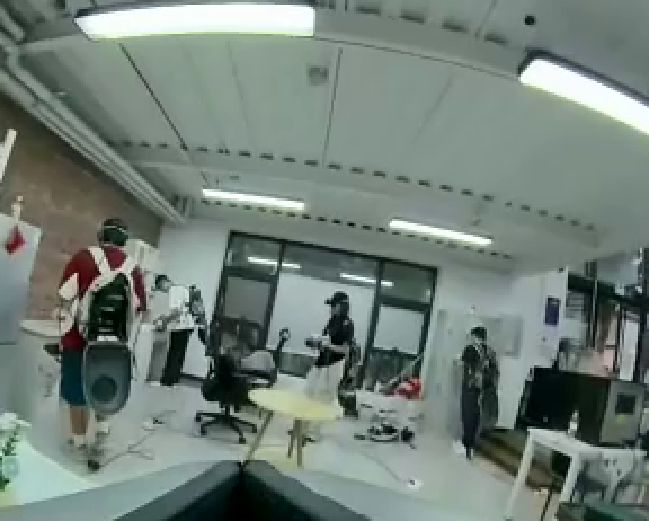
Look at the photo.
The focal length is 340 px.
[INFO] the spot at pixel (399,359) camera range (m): 5.08
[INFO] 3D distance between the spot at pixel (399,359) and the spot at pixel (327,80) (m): 4.01
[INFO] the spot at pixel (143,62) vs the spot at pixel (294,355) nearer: spot at pixel (143,62)
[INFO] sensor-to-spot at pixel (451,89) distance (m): 2.28
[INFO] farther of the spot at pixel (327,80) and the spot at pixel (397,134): spot at pixel (397,134)
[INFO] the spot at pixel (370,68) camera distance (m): 2.21
